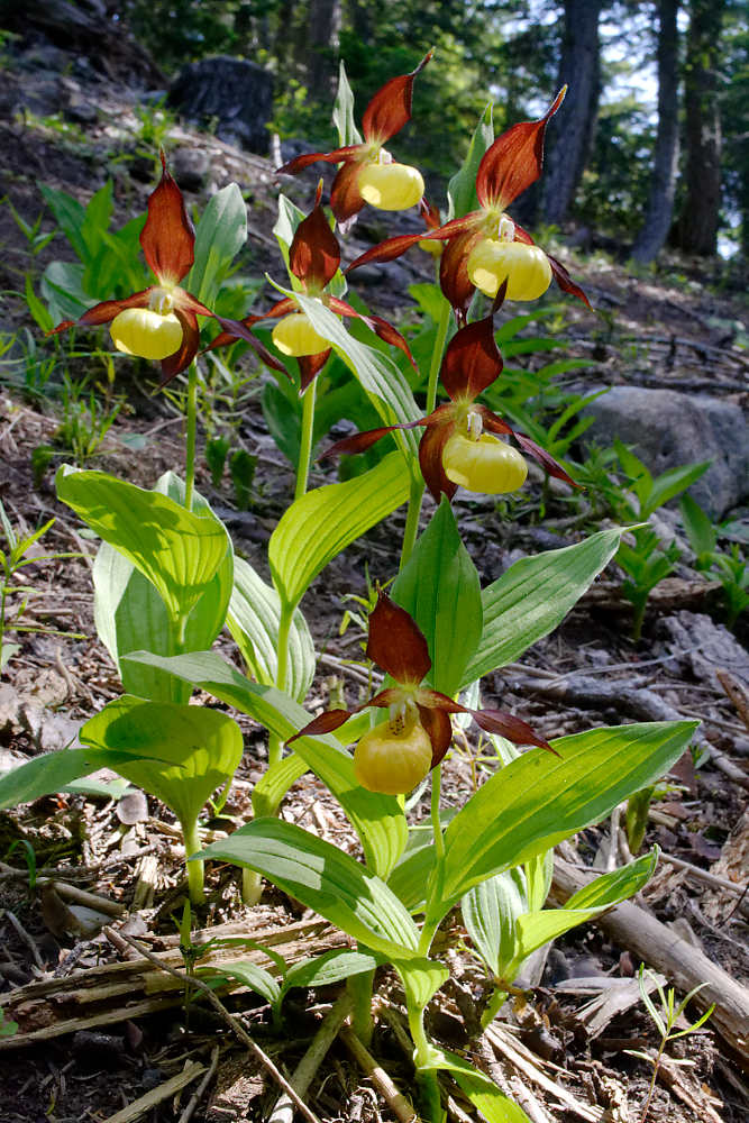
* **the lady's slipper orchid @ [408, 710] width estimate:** 7.4 centimeters
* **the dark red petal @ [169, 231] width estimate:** 2.2 centimeters
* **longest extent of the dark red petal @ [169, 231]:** 5.3 centimeters
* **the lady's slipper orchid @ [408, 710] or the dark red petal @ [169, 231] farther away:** The dark red petal
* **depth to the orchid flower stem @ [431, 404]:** 39.0 centimeters
